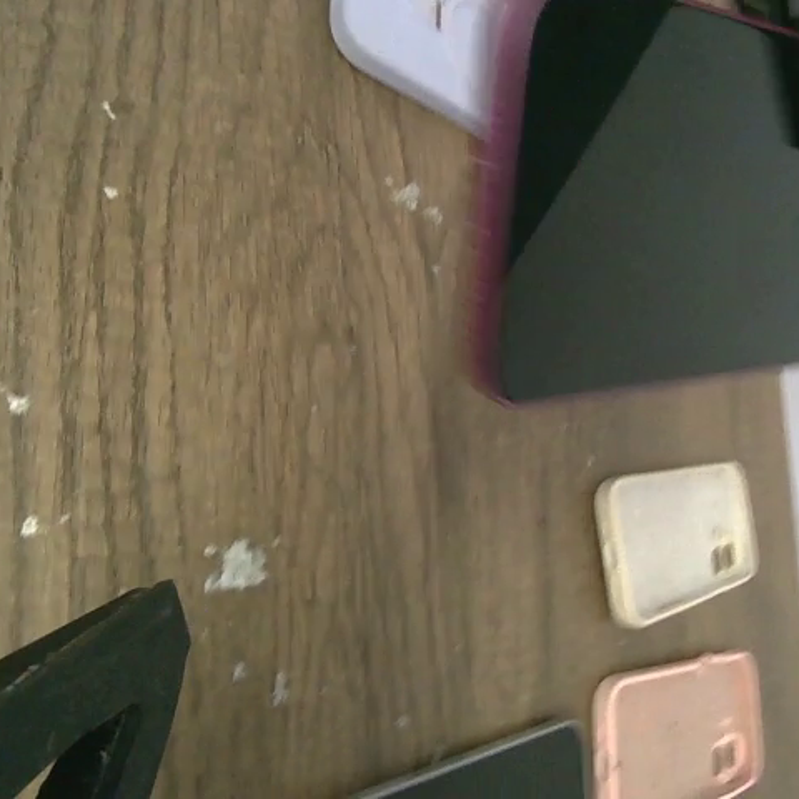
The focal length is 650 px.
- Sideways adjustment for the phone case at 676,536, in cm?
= right: 10.2
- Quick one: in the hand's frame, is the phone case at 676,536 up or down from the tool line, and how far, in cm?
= down: 16.2
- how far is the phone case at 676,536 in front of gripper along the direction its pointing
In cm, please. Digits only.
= 23.9
